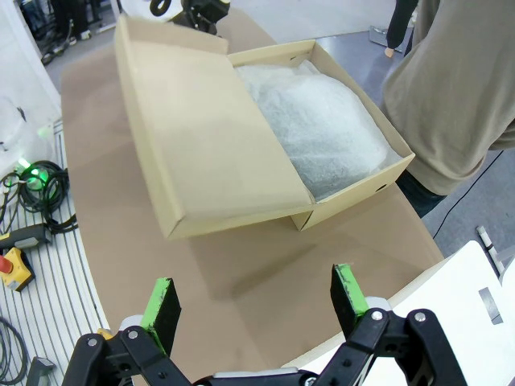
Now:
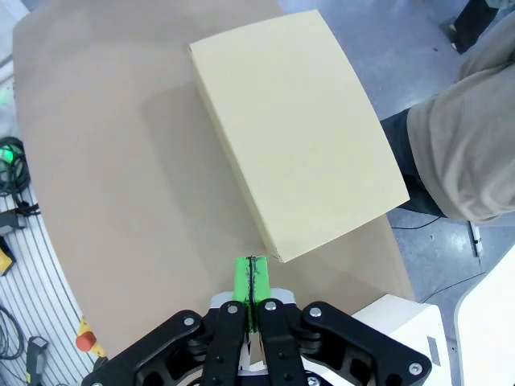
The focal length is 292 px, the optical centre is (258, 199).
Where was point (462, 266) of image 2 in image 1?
hidden
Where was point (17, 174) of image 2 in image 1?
[50, 195]
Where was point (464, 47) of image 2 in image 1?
hidden
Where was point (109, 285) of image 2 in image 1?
[136, 273]
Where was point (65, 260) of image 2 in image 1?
[92, 250]
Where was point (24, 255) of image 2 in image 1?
[45, 272]
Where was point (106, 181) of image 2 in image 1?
[144, 177]
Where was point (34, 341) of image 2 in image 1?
[38, 360]
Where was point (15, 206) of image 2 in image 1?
[43, 221]
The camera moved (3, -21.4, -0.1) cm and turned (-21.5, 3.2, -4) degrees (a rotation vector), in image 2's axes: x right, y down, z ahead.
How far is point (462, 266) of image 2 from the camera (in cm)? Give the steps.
In image 1: hidden, so can't triangulate
Estimated depth ≈ 146.2 cm
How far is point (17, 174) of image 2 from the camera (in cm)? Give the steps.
In image 1: (50, 195)
Lens distortion: too large to triangulate
Estimated depth ≈ 55.4 cm
